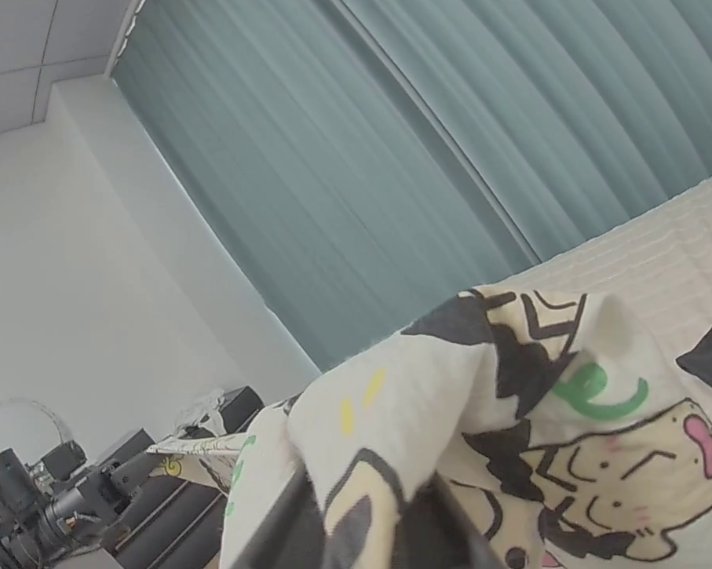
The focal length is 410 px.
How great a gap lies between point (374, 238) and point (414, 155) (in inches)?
19.29

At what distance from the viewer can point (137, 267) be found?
2453mm

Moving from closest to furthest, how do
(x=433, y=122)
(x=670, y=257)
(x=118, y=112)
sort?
(x=670, y=257) < (x=433, y=122) < (x=118, y=112)

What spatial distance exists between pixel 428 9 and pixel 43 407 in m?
2.753

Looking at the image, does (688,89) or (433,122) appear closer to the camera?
(688,89)

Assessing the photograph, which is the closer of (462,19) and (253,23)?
(462,19)

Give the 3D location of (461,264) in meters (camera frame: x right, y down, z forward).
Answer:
(0.489, -0.087, 1.845)

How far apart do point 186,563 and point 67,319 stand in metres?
1.503

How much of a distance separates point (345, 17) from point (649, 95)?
1.267m

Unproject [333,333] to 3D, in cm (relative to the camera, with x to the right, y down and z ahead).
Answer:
(-14.0, 30.2, 252.7)

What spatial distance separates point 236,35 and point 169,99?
764mm

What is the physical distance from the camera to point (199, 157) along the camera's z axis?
7.875 ft

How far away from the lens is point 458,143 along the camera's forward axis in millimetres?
1578

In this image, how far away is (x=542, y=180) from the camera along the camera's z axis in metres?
1.488

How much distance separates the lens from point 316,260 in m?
2.306

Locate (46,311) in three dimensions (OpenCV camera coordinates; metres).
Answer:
(-1.831, 0.222, 2.076)

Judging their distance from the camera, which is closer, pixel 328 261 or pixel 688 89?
pixel 688 89

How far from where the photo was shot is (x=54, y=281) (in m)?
2.155

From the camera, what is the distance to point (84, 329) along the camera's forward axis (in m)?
2.182

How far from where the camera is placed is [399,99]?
159.9 centimetres

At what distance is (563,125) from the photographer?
134.2 cm

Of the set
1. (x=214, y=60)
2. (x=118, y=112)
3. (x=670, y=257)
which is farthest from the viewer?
(x=118, y=112)

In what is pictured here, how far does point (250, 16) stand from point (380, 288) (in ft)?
5.176
